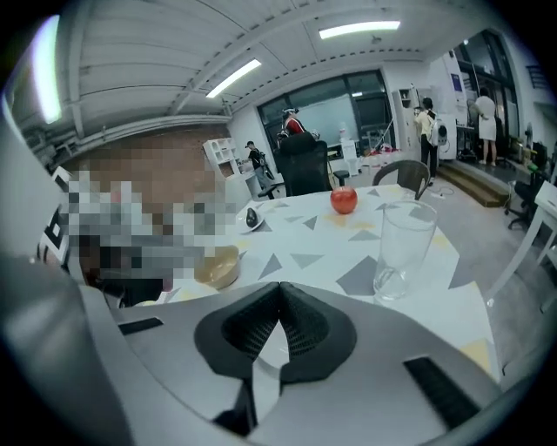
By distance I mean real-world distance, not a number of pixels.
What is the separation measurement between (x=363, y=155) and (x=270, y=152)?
8.376ft

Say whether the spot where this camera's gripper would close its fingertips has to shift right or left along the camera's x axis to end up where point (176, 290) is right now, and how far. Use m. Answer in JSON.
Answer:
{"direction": "left", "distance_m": 0.276}

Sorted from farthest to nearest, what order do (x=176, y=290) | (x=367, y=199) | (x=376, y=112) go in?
(x=376, y=112)
(x=367, y=199)
(x=176, y=290)

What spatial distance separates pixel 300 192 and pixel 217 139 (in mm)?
3287

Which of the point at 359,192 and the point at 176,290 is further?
the point at 359,192

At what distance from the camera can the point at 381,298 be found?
0.15m

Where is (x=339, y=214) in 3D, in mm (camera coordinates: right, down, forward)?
(176, -11, 372)

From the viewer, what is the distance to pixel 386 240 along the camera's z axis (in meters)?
0.12

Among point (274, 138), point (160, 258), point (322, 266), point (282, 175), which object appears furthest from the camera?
point (274, 138)

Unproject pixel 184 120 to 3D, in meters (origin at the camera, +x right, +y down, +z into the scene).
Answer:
(-2.191, -2.221, 2.193)

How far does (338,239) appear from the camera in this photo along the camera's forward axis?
0.949ft

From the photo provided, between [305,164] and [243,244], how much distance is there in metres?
1.01

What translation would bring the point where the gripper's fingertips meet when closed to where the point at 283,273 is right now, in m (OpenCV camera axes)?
(0.013, 0.059, 0.146)

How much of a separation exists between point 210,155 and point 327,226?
3.74 meters

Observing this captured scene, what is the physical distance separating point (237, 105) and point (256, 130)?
3.301 ft

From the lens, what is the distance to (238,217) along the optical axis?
0.59 meters

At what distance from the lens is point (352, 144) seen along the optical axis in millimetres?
2517

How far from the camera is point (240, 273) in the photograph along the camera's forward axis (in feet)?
0.93

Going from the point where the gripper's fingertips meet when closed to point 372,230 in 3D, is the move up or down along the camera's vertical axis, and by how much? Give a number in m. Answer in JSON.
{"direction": "up", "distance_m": 0.024}

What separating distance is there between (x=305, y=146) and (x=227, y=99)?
3.49 meters

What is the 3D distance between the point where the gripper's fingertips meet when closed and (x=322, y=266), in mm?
163

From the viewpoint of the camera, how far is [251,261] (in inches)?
12.36

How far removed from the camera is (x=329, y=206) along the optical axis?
0.44 metres

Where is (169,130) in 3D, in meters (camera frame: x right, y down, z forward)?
(-2.554, -2.024, 2.155)

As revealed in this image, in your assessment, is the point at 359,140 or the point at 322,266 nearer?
the point at 322,266

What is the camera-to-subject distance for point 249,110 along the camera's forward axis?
125.22 inches

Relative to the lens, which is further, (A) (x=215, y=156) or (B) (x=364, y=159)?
(A) (x=215, y=156)
